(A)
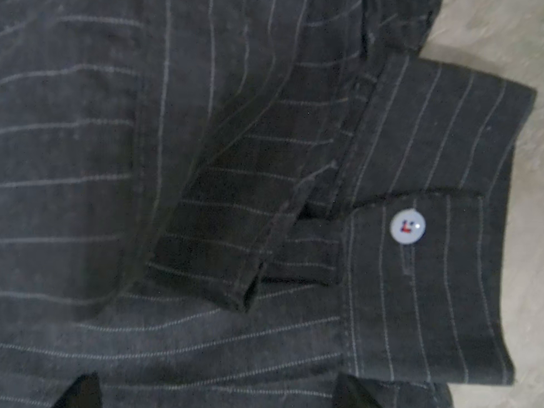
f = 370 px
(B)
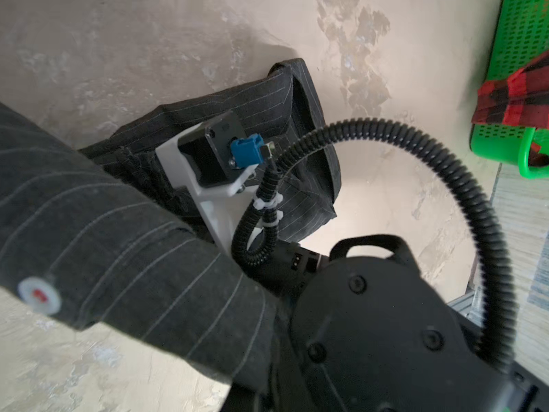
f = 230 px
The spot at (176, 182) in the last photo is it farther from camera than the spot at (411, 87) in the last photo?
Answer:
No.
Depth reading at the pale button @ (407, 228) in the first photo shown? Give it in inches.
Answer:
5.5
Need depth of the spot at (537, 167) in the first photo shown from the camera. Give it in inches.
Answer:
6.4
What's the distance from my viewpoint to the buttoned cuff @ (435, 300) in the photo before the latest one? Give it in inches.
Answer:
5.6
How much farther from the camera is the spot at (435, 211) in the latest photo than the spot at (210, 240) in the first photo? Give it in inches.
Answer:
14.7
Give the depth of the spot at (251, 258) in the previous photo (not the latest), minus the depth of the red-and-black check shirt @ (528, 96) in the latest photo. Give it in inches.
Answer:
-10.1
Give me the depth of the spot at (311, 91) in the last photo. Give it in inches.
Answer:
10.7
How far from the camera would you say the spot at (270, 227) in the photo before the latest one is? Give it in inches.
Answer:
4.9
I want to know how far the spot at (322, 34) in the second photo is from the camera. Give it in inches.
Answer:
10.9
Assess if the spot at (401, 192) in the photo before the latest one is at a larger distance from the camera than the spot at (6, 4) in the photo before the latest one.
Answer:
Yes.
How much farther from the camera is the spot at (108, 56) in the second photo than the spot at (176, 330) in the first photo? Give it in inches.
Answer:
2.1
